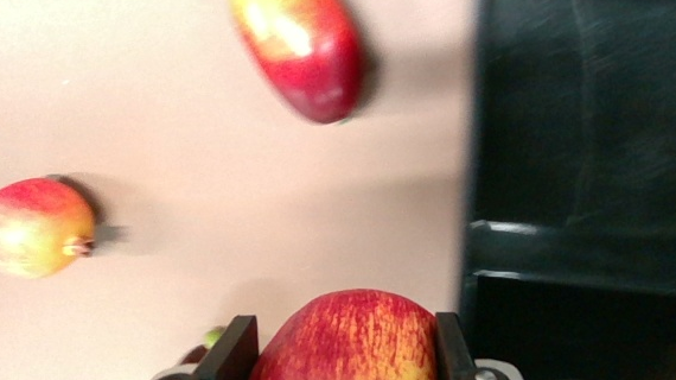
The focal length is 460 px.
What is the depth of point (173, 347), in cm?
44.4
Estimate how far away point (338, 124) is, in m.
0.327
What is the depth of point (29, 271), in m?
0.347
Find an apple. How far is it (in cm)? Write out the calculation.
Pixel: (349, 368)
Opposite edges: (256, 365), (435, 365)
Size in pixels = 435 - 256 = 179 px
Real size ≈ 5.3 cm
Distance from the camera = focal length × real size / size in pixels = 460 × 5.3 / 179 = 13.6 cm
